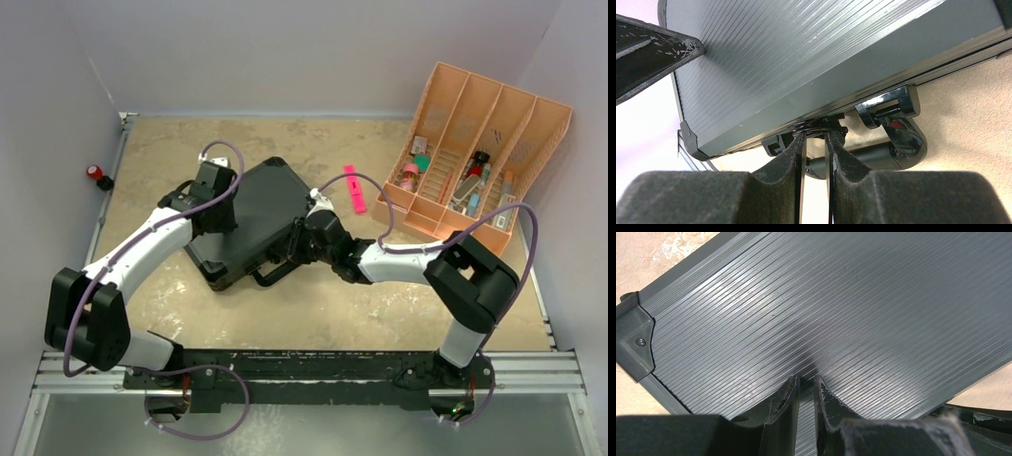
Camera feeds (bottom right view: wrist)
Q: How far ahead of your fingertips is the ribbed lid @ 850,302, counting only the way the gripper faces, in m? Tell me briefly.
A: Around 0.036 meters forward.
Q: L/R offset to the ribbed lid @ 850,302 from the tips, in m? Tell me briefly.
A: Looks like 0.031 meters right.
